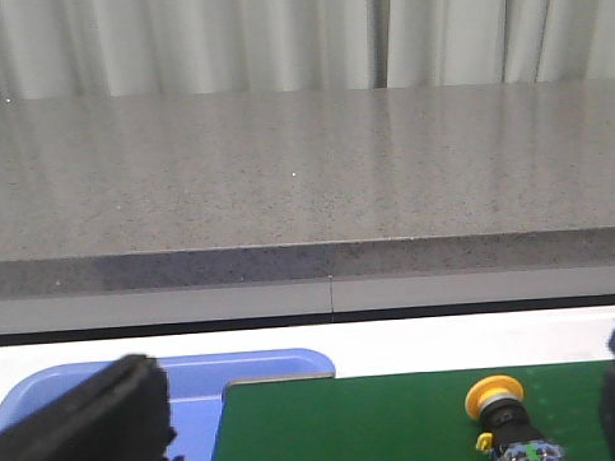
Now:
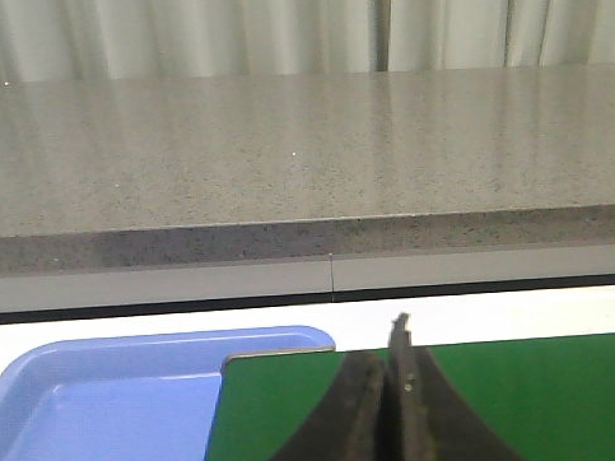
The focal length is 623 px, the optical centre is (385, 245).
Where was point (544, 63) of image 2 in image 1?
[542, 78]
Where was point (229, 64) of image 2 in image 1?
[230, 80]
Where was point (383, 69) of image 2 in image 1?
[382, 85]
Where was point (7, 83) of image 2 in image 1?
[8, 100]
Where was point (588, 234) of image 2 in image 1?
[586, 256]
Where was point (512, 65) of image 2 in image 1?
[510, 81]
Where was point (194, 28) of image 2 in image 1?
[194, 46]
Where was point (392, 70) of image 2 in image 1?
[391, 87]
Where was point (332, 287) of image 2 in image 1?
[332, 308]
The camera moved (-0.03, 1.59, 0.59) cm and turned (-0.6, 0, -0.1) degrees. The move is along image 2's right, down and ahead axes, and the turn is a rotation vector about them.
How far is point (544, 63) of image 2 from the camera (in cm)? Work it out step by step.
Same point in image 1: (542, 78)
Lens distortion: small
With the camera's turn undone = (542, 78) rotated by (0.6, 0, 0.1) degrees = (543, 71)
Disparity in y = 71 - 63 = 8 px, too small to triangulate
Depth: about 124.3 cm
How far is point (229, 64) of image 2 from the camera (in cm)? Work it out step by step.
Same point in image 1: (230, 80)
Lens distortion: small
With the camera's turn undone = (230, 80) rotated by (0.6, 0, 0.1) degrees = (230, 73)
Disparity in y = 73 - 64 = 9 px, too small to triangulate
Depth: about 114.7 cm
